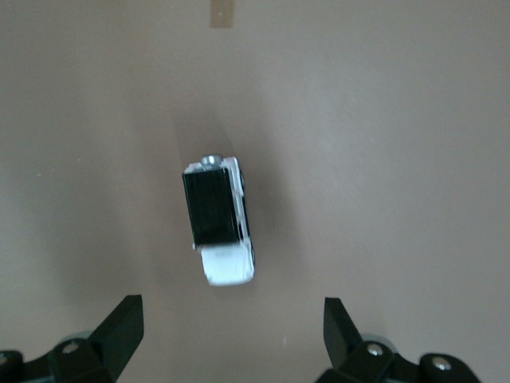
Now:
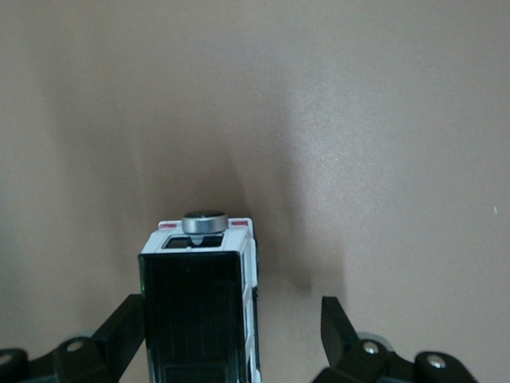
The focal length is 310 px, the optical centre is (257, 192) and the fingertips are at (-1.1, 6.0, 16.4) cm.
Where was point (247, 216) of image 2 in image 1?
[234, 156]
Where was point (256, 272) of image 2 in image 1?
[241, 187]
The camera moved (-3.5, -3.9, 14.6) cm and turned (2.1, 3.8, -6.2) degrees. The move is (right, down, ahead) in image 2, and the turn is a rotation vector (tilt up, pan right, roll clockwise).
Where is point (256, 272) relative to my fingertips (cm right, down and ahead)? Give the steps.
Same point in image 1: (241, 187)
Lens distortion: small
Corrected for the turn = (241, 187) rotated by (-2.1, -3.8, 6.2) degrees = (220, 196)
Shift in y = 196 − 272 = -76 px
Pixels from centre = 196 − 192 = 4 px
Depth = (focal length × move down − pixels from centre × move ahead) ÷ shift = (310 × (-3.9) − 4 × 14.6) ÷ (-76) = (-1209 − 58.4) ÷ (-76) = -1267.4 ÷ (-76) = 16.7 cm
Right of the camera = (x − centre x) × depth ÷ focal length = (256 − 257) × 16.7 ÷ 310 = -0.1 cm
Down from the camera = (y − centre y) × depth ÷ focal length = (272 − 192) × 16.7 ÷ 310 = 4.3 cm
From the fingertips = (right, down, depth) − fingertips = (-0.1, 4.3, 16.7) − (-1.1, 6.0, 16.4) = (1.0, -1.7, 0.3) cm
Between the fingers? maybe
